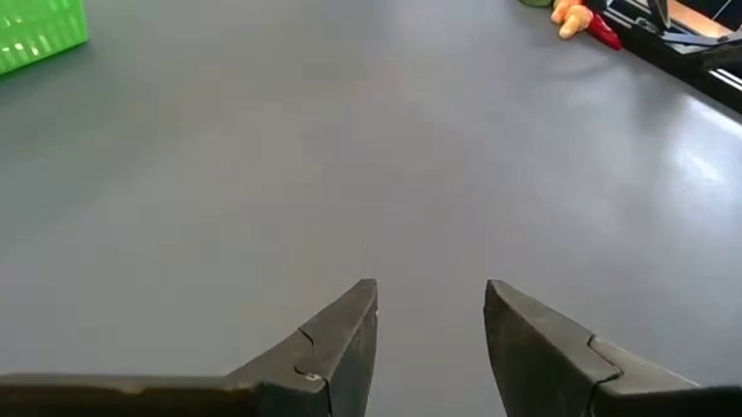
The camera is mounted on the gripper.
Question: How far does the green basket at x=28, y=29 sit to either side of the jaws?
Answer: I'd say 228 millimeters to the left.

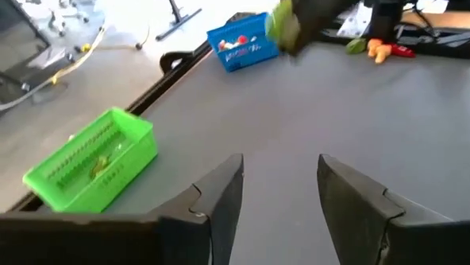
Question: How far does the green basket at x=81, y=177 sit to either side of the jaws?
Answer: I'd say 286 millimeters to the left.

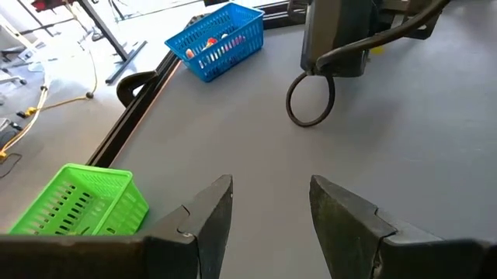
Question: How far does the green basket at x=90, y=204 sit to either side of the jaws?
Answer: I'd say 213 millimeters to the left.

